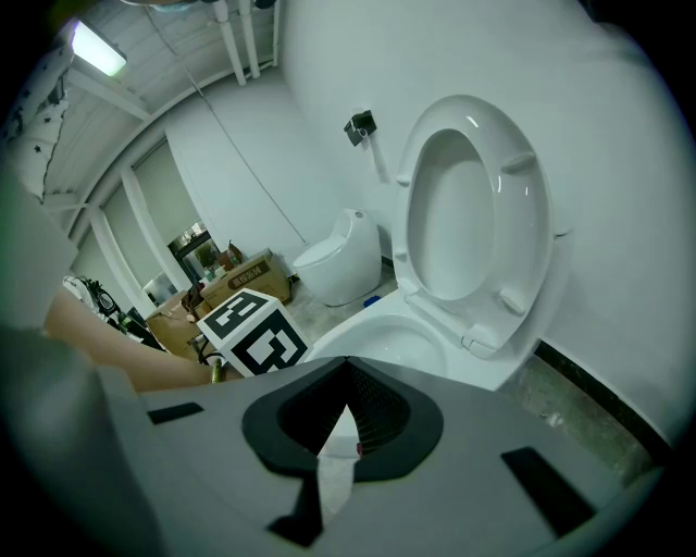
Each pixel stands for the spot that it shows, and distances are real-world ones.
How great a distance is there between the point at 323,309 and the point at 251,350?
1.19m

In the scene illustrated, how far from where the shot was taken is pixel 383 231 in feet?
4.00

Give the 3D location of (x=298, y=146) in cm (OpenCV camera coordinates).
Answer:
(-54.7, -144.5, 151.0)

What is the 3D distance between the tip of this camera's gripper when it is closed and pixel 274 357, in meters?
0.06

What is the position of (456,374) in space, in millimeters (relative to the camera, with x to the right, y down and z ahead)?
(201, 183, 247)

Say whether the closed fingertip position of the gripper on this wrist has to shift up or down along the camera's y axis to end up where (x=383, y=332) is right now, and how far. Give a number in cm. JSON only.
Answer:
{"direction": "down", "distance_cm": 12.1}

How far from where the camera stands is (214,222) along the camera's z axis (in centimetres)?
152.3

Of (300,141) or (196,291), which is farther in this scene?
(300,141)

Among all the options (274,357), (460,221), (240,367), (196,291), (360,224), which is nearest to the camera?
(240,367)

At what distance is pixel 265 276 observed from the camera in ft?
4.53

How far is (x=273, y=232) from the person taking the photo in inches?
69.36

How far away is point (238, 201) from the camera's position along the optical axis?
5.057 feet

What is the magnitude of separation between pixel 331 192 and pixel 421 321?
180.7 centimetres

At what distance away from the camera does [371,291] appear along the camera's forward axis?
47.96 inches

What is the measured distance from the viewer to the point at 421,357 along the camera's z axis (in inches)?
17.51

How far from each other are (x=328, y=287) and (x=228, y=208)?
1.52 metres

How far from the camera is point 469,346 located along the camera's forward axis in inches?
10.13

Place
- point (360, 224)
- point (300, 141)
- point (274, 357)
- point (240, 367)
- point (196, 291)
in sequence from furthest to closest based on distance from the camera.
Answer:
point (300, 141), point (196, 291), point (360, 224), point (274, 357), point (240, 367)

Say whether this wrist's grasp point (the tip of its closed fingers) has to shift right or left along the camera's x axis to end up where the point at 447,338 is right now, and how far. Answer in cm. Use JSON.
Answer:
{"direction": "right", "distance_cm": 22.2}

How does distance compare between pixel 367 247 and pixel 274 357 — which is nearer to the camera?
pixel 274 357

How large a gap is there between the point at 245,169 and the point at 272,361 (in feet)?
6.92

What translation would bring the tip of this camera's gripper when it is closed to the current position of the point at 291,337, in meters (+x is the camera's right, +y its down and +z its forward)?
(-0.042, 0.001, 0.031)

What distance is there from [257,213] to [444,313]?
77.23 inches

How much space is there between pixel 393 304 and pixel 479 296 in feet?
0.88

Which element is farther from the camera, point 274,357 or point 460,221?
point 460,221

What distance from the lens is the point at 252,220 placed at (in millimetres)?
1653

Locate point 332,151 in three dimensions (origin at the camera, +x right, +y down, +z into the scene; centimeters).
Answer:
(-13.8, -110.8, 125.7)
